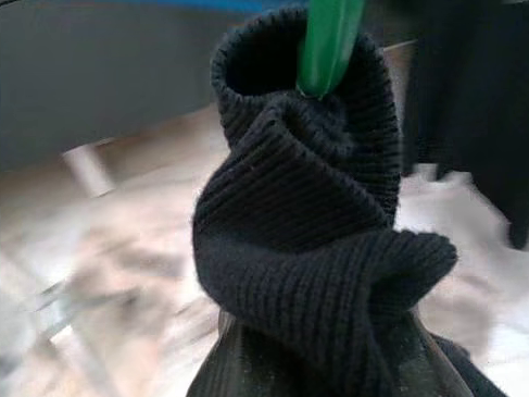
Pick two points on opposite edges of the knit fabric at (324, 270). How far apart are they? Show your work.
Actual size ≈ 3.4 cm
Edge pixels: (220, 305), (435, 235)
Size in pixels = √((435 - 220)² + (305 - 235)²) = 226 px
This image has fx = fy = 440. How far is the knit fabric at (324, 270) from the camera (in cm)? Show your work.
Depth = focal length × actual size / size in pixels = 440 × 3.4 / 226 = 6.6 cm
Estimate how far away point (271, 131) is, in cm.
6.4
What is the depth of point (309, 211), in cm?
6.9
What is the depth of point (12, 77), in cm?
86.6
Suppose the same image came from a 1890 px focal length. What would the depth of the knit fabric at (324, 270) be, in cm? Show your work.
Depth = focal length × actual size / size in pixels = 1890 × 3.4 / 226 = 28.4 cm
